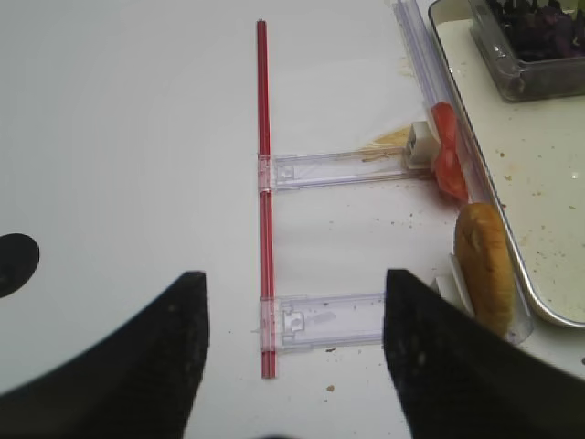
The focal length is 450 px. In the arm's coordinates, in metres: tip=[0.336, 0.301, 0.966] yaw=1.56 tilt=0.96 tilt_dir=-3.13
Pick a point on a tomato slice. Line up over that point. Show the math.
Tomato slice: pixel (448, 166)
Spot straight below the gripper: (304, 418)
Gap right in the image: about 0.115 m
Gap up in the image: about 0.169 m
Image right, in the arm's axes = (cos(yaw), sin(yaw)) = (cos(1.56), sin(1.56)) = (0.011, 1.000)
Image up, in the arm's axes = (-sin(yaw), cos(yaw)) = (-1.000, 0.011)
Move = gap right * image right + gap up * image up = 0.115 * (0.011, 1.000) + 0.169 * (-1.000, 0.011) = (-0.168, 0.117) m
Goal = tip + move = (0.336, 0.301) + (-0.168, 0.117) = (0.168, 0.418) m
Distance to move = sqrt((-0.168)^2 + 0.117^2) = 0.205 m
Lined up already (within 0.02 m)? 0.205 >= 0.02, so no
